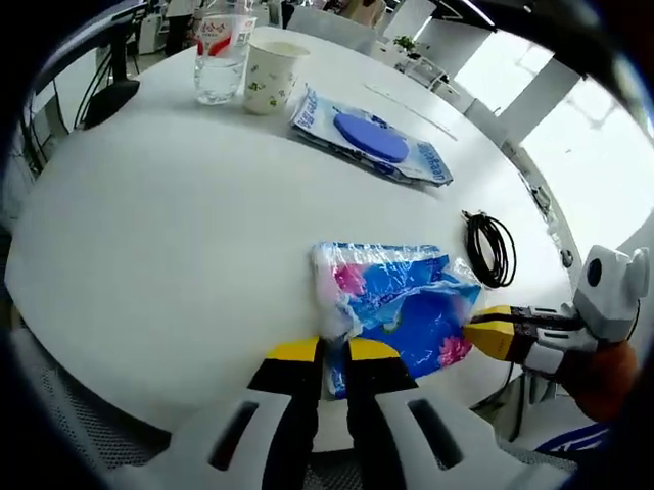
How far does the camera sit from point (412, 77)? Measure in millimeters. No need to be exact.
2338 mm

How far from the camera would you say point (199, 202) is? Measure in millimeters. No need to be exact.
132 mm

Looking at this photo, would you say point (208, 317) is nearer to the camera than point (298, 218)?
Yes

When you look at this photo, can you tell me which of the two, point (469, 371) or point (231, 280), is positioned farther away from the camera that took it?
Point (469, 371)

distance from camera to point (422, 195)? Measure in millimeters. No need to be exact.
242 mm

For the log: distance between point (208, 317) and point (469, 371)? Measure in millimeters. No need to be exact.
227 mm

